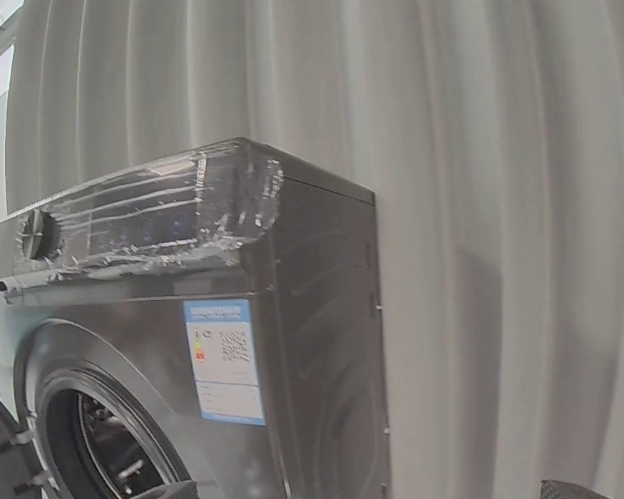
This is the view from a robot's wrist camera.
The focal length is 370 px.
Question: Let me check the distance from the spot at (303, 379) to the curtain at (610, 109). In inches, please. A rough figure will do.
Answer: 25

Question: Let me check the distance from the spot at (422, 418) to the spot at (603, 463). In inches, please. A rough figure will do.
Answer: 15

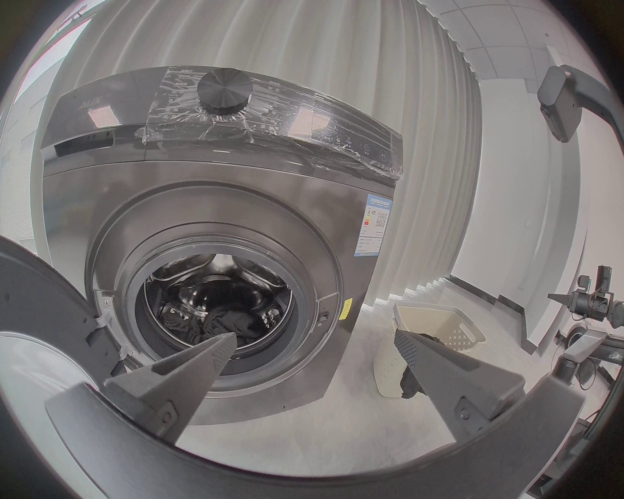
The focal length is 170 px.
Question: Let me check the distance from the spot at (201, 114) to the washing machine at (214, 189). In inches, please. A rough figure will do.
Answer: 3

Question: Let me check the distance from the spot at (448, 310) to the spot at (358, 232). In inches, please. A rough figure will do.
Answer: 28

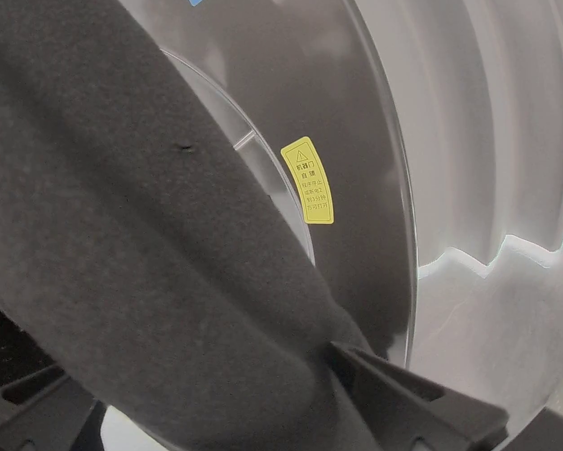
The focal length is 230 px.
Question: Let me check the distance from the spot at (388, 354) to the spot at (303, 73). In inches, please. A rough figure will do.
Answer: 9

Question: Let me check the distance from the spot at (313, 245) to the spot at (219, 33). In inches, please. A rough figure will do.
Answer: 6

